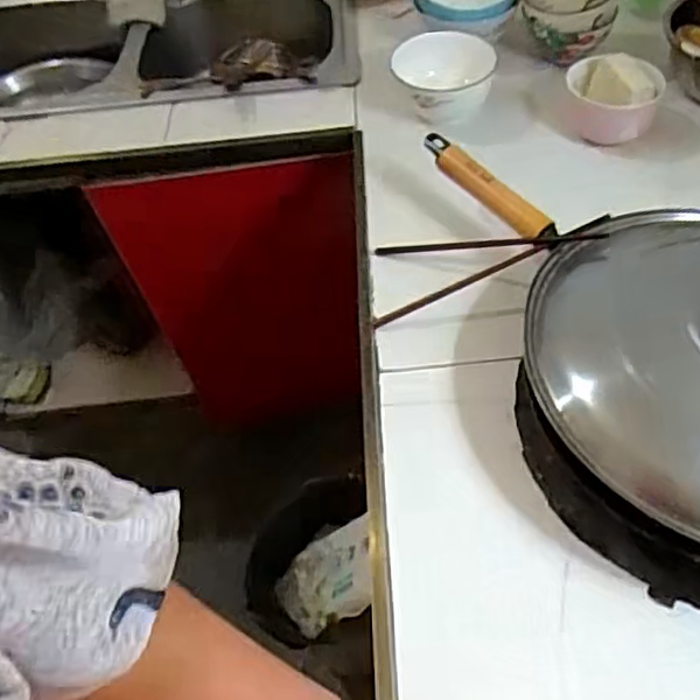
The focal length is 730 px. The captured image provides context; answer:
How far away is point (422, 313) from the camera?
71.3 centimetres

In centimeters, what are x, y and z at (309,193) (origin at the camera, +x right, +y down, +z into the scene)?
(-5.4, -22.0, 101.8)

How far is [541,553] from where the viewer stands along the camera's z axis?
558 millimetres

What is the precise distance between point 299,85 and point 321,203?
0.530ft

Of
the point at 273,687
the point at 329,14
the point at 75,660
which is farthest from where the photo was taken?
the point at 329,14

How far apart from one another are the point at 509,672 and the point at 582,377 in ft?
0.83

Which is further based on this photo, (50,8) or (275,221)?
(50,8)

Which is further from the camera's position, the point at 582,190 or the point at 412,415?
the point at 582,190

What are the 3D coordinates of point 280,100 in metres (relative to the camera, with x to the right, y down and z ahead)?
(-0.092, -0.339, 0.987)

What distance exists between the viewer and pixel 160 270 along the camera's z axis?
1119 millimetres

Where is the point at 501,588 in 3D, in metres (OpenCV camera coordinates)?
(0.115, 0.177, 0.558)

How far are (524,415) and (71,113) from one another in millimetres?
739

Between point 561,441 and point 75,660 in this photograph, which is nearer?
point 75,660

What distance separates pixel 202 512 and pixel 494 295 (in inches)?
30.64

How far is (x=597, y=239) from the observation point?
649mm

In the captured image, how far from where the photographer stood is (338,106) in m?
0.98

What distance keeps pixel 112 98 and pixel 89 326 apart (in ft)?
2.11

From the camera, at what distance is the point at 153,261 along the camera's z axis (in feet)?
3.64

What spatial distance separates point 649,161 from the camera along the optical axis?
0.82 meters

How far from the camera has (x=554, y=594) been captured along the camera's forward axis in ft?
1.79

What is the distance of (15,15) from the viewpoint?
1.27 m

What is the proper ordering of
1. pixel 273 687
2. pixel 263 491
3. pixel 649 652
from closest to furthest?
1. pixel 273 687
2. pixel 649 652
3. pixel 263 491

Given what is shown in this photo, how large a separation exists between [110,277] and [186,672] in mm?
1212
